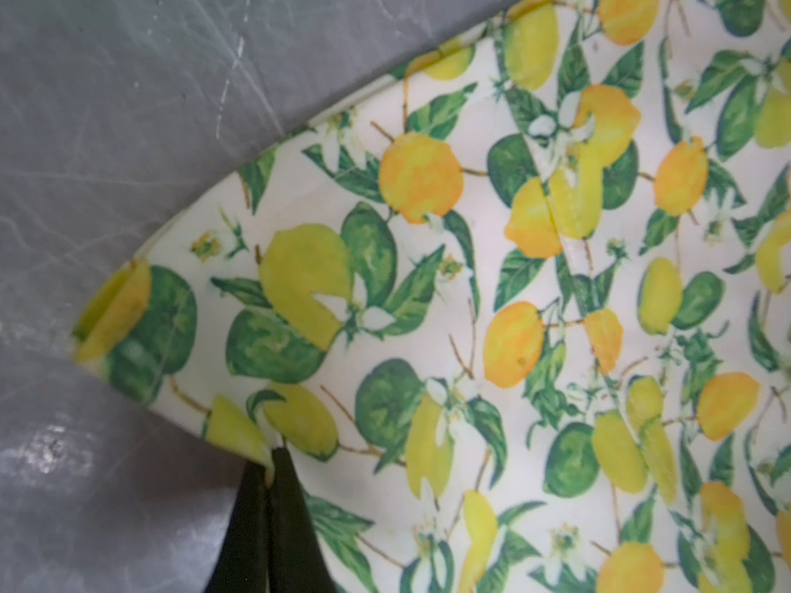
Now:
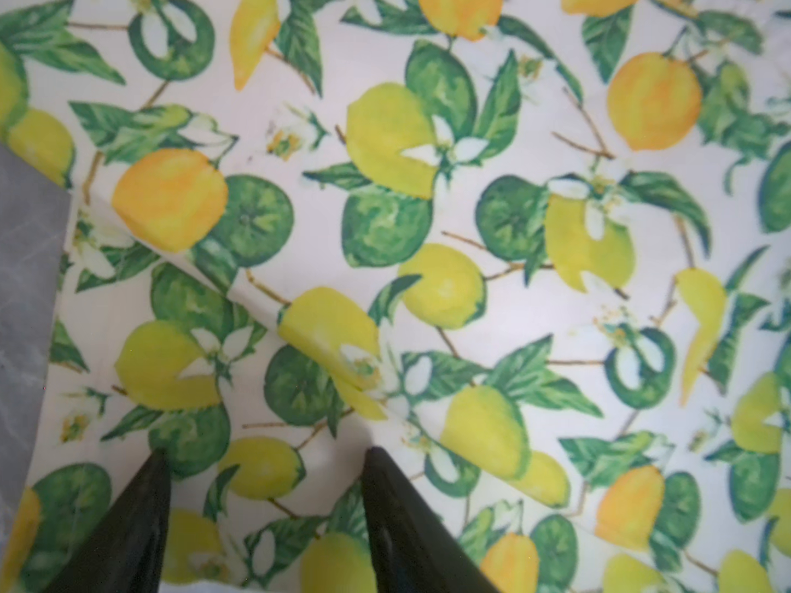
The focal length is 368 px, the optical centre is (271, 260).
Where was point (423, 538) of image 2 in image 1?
on the gripper
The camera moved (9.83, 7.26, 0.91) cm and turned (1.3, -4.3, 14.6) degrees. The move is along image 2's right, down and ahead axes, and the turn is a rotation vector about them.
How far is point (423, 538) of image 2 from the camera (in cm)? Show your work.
Same point in image 1: it moves with the camera, so can't triangulate
Estimated depth ≈ 6.7 cm
